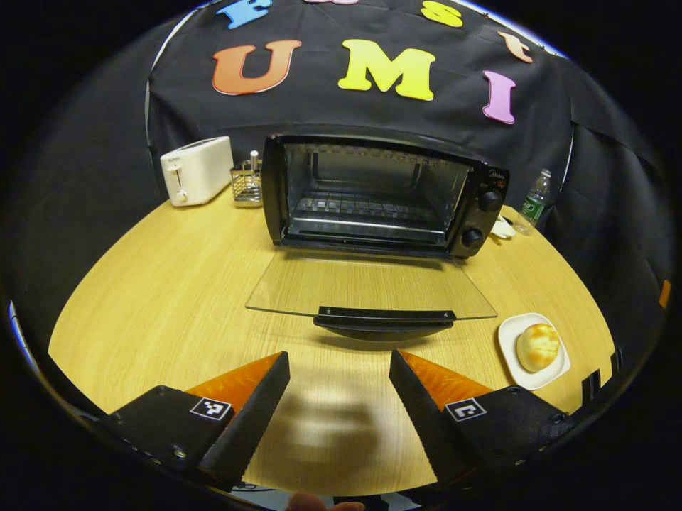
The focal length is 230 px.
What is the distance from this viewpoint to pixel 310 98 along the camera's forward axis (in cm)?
54.3

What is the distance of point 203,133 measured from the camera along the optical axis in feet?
1.818

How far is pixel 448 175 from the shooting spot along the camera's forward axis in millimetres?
308

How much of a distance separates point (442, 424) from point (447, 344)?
0.187 meters

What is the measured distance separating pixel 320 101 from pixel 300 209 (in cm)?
50.5

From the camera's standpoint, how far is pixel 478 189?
0.825 feet

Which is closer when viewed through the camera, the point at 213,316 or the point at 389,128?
the point at 213,316

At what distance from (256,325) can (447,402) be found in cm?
21.2

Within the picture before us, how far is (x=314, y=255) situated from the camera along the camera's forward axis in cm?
33.4

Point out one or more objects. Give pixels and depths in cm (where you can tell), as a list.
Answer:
- bun [538, 346]
- electric oven [383, 195]: 42.3 cm
- table [163, 305]: 22.7 cm
- glass oven door [369, 284]
- white toaster [197, 169]: 38.8 cm
- small white plate [511, 355]: 19.4 cm

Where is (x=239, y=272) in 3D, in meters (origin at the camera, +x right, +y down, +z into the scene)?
(-0.141, 0.027, 0.293)

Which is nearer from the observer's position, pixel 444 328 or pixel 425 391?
pixel 425 391

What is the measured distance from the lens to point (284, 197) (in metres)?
0.291

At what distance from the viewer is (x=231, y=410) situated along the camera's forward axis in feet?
0.210

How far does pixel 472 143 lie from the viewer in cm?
62.4

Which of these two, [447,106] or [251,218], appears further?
[447,106]

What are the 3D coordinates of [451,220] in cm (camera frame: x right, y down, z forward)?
(16.1, -6.0, 30.2)

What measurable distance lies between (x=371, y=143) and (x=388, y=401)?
30.8 centimetres
